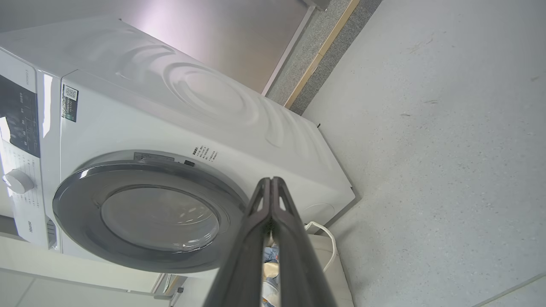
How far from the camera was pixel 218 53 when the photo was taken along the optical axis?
3.957ft

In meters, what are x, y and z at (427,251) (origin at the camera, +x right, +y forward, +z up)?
(0.323, 0.421, -0.205)

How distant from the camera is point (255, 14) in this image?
3.727 ft

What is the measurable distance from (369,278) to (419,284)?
0.121m

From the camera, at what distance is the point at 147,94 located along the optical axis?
42.7 cm

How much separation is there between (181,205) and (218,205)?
14.7 centimetres

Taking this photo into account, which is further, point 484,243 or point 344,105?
point 344,105

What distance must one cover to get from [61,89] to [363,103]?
811 mm

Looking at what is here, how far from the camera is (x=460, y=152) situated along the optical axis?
0.436 m

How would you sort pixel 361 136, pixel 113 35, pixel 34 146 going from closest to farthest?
1. pixel 34 146
2. pixel 113 35
3. pixel 361 136

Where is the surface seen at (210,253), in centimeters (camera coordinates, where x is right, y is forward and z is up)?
(-18.9, 65.0, -31.6)

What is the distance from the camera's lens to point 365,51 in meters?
0.852

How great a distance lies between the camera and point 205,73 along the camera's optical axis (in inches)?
26.12

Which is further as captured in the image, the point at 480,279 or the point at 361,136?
the point at 361,136

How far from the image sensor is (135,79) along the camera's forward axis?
1.446 ft

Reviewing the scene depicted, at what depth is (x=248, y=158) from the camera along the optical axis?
0.468 m

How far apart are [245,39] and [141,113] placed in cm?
99.5

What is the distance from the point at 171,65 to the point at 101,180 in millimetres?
340

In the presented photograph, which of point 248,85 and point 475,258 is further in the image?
point 248,85

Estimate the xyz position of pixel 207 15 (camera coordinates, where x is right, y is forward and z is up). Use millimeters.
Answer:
(-337, 1097, 727)

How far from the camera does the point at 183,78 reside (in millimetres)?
556

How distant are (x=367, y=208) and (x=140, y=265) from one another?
690 mm

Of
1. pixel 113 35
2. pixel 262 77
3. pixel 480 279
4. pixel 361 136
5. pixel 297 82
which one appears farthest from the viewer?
pixel 262 77
